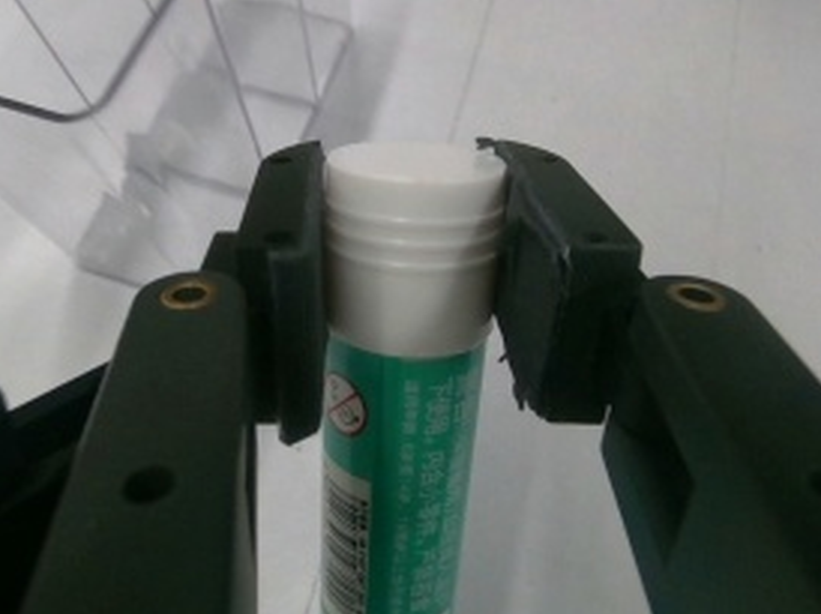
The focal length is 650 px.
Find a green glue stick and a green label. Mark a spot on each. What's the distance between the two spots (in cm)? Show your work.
Green glue stick: pixel (411, 193), depth ~ 8.4 cm
Green label: pixel (400, 405), depth ~ 9.4 cm
Difference across the image ~ 3.0 cm
Depth difference = 9.4 - 8.4 = 1.0 cm
Total distance = sqrt(difference across the image**2 + depth difference**2) = sqrt(3.0**2 + 1.0**2) = 3.2 cm
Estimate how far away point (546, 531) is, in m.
0.174
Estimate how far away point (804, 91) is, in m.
0.231
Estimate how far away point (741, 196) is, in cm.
21.4
